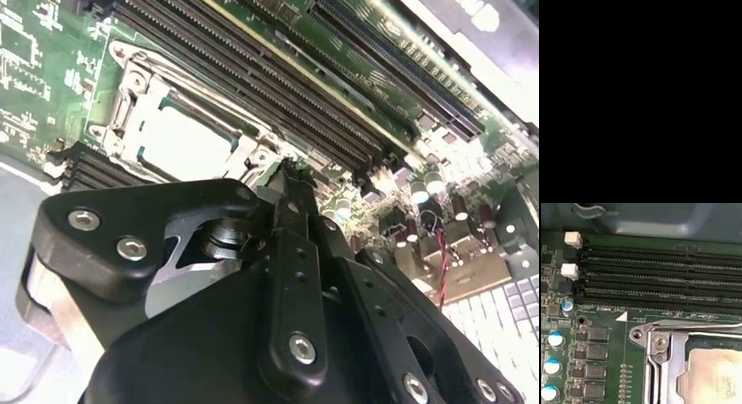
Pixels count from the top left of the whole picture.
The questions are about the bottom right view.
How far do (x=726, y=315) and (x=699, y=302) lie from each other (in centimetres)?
1.8

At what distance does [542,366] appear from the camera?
0.629ft

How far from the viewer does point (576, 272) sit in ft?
0.63

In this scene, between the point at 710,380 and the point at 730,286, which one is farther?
the point at 730,286

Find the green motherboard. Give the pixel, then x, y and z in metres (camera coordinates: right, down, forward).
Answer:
(598, 356), at (-0.024, 0.029, 0.191)

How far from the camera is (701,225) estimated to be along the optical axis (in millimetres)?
214

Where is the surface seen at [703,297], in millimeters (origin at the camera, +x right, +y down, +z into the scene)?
(36, -3, 213)

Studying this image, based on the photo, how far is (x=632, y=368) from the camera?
0.20 metres

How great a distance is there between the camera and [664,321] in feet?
0.67

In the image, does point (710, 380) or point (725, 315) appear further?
point (725, 315)

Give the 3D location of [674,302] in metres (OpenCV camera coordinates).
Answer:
(0.019, -0.001, 0.208)

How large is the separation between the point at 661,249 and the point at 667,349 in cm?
6.3

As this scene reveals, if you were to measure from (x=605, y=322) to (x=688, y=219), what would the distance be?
3.06 inches

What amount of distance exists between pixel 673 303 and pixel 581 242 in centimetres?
6.4

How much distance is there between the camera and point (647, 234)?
0.23 m

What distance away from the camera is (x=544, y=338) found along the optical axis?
0.645ft

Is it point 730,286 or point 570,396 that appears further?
point 730,286

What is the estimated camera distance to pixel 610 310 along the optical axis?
0.676 ft
